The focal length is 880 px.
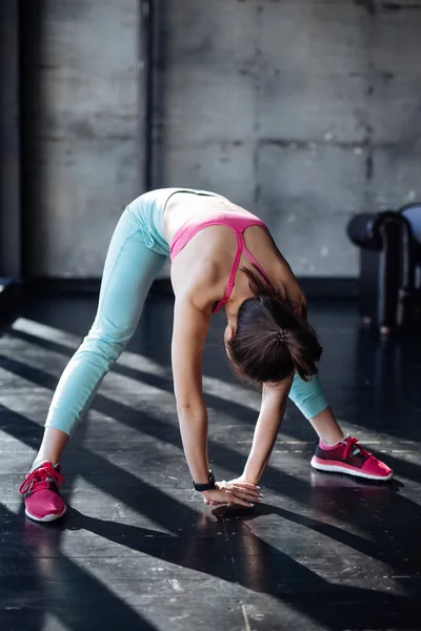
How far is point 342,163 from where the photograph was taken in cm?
712

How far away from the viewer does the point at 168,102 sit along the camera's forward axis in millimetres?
7043

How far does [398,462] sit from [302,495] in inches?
19.3

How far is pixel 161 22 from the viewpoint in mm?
6957

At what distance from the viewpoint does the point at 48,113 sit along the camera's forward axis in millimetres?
7016

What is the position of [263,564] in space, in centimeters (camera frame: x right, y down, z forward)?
(13, 60, 214)

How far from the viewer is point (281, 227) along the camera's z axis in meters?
7.16

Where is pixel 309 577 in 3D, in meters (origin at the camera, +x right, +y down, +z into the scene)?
(0.23, 0.62, 2.07)

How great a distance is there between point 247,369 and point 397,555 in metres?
0.65

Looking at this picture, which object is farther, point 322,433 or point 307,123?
point 307,123

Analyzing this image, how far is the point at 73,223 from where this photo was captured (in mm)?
7141

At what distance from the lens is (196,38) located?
6.98 meters

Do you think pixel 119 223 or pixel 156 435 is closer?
pixel 119 223

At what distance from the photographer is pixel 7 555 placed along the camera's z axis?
7.09 ft

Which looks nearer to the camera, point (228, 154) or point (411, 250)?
point (411, 250)

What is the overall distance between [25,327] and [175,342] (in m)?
3.51

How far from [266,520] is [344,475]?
461mm

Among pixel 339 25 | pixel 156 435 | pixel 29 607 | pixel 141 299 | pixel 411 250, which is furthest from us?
pixel 339 25

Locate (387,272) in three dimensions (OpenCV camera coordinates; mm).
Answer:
(1093, -263, 5441)

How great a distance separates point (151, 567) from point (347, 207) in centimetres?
542

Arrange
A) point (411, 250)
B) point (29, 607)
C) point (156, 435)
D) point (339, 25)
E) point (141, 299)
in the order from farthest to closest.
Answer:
1. point (339, 25)
2. point (411, 250)
3. point (156, 435)
4. point (141, 299)
5. point (29, 607)

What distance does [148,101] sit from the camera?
22.9ft

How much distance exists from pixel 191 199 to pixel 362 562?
1030mm
